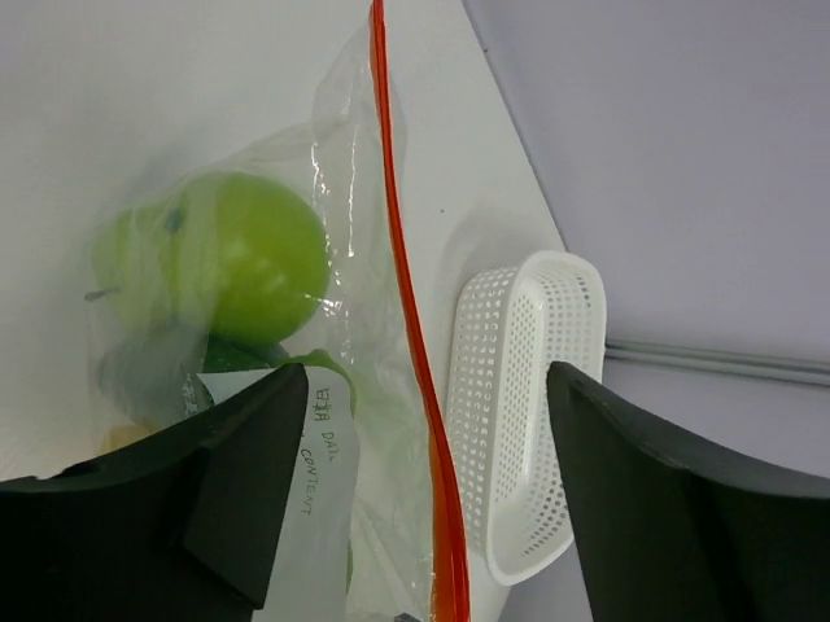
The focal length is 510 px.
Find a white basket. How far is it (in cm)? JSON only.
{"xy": [528, 316], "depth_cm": 67.2}
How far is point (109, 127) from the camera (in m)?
0.30
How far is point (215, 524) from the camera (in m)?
0.09
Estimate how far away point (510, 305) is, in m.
0.48
